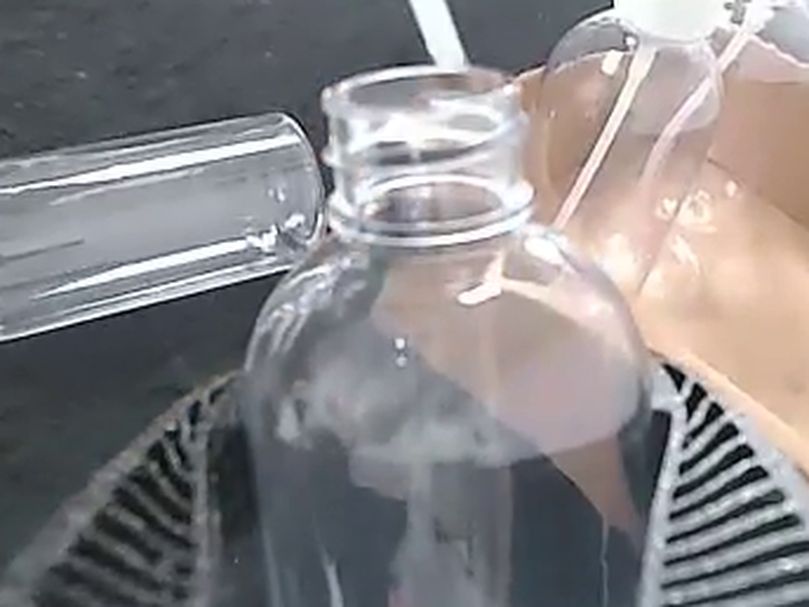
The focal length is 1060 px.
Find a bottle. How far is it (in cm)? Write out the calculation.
Location: (48, 241)
Edge pixels: (57, 150), (99, 317)
Span in the image = √((99 − 57)² + (317 − 150)²) = 172 px
Actual span ≈ 4.2 cm
Distance from the camera = focal length × actual span / span in the image = 1060 × 4.2 / 172 = 25.9 cm
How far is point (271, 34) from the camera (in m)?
0.365
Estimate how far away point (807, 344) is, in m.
0.301
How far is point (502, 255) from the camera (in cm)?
10.5
